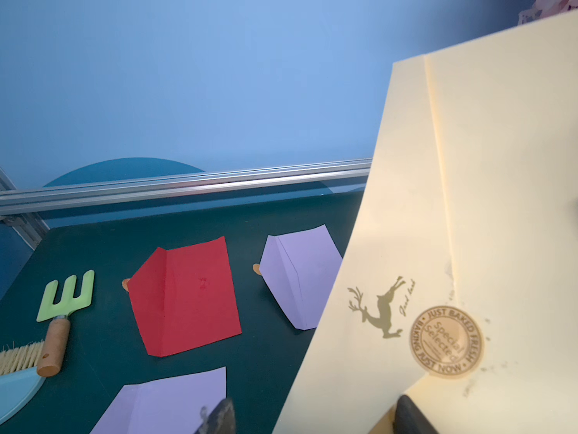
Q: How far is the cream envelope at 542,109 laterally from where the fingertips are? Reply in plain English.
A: The left/right displacement of the cream envelope at 542,109 relative to the tool tip is 10.2 cm right.
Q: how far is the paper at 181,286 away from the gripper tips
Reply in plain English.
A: The Euclidean distance from the gripper fingertips to the paper at 181,286 is 40.4 cm.
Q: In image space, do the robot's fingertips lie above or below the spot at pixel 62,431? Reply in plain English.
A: In the image, the robot's fingertips are above the spot at pixel 62,431.
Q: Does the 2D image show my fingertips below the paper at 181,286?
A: Yes.
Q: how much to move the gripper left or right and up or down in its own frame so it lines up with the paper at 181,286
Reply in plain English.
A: To center the paper at 181,286 on the tool axis, the gripper moves 22.1 cm left and 15.3 cm down.
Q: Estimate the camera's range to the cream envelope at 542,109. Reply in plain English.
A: The picture puts the cream envelope at 542,109 at a depth of 11.6 cm.
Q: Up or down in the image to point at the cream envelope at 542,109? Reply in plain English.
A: Pointing the TCP at the cream envelope at 542,109 means moving it in the image up.
